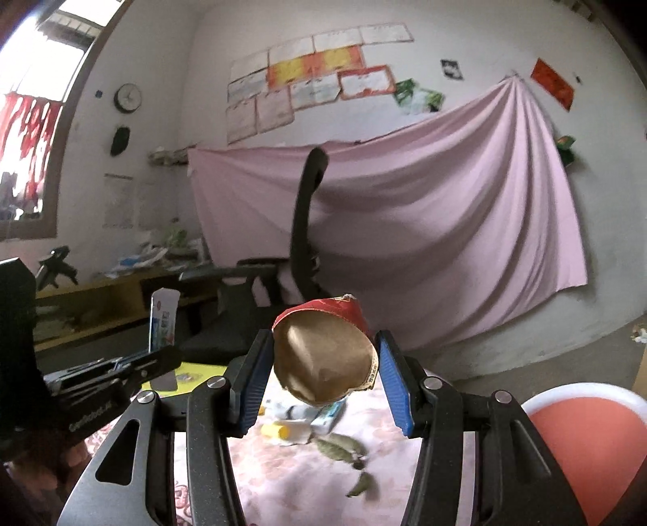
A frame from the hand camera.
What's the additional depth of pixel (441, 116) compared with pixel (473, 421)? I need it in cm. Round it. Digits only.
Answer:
81
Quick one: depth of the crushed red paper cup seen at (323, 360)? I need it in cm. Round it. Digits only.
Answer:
11
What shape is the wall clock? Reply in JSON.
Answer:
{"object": "wall clock", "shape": "round"}
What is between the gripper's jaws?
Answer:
A crushed paper cup
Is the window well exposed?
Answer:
No, the upper part of the window is blown out by bright daylight.
